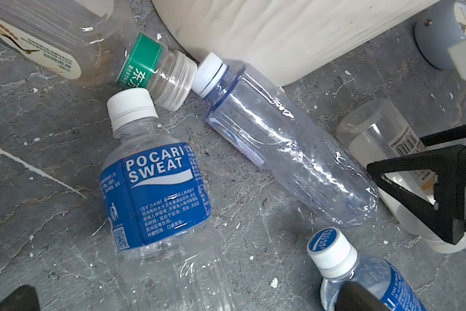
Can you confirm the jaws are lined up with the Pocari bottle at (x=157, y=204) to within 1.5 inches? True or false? True.
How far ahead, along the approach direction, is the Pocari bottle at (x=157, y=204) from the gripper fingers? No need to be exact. The Pocari bottle at (x=157, y=204): 7 centimetres.
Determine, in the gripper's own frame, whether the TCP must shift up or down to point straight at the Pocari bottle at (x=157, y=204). You'd move down.
